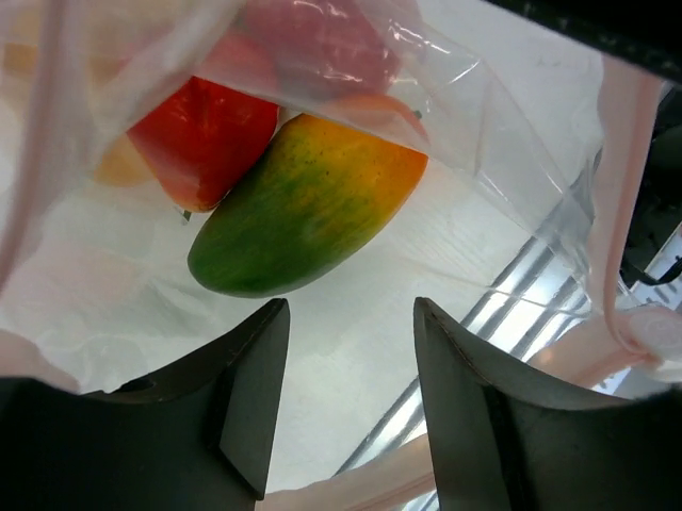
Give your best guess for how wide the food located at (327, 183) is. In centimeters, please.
5.6 cm
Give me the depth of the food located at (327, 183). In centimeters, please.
16.7 cm
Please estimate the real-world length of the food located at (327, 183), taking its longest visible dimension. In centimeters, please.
8.9 cm
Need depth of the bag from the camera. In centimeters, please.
24.7 cm
